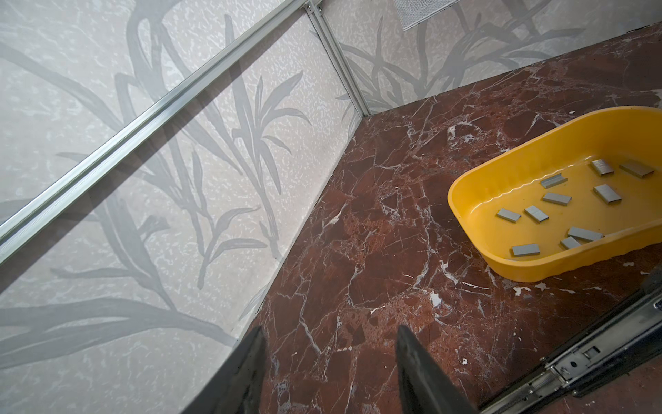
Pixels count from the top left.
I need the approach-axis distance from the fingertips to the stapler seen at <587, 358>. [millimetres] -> About 49mm.
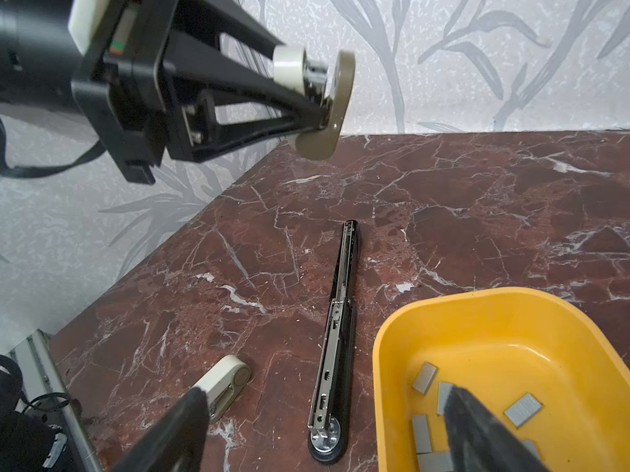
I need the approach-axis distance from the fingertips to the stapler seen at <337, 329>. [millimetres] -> About 190mm.
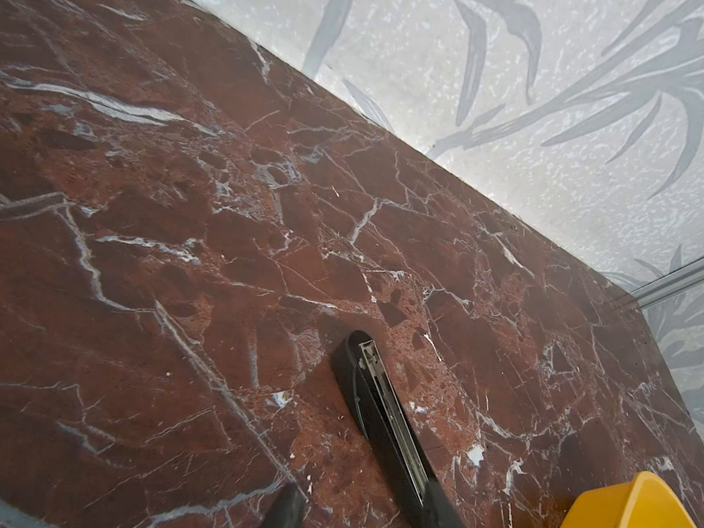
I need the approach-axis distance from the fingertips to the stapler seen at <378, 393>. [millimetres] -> About 118mm.
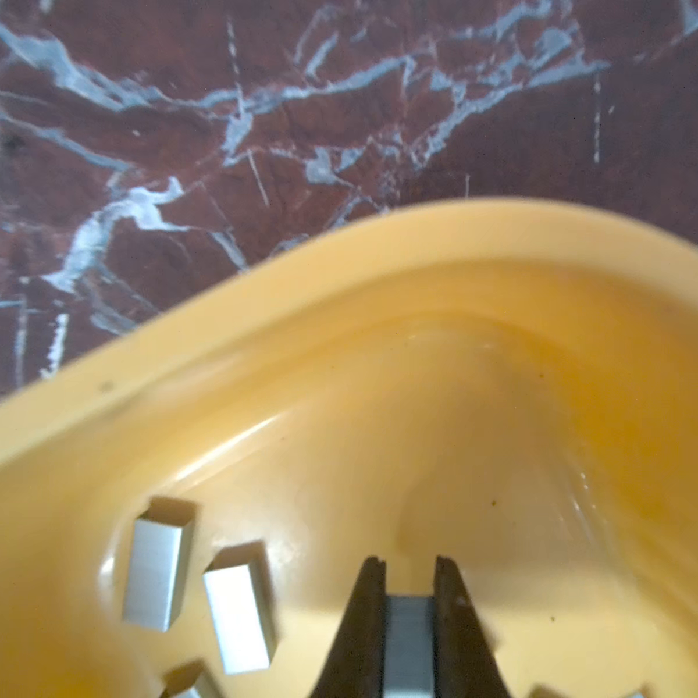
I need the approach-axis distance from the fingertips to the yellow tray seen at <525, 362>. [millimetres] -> About 29mm.
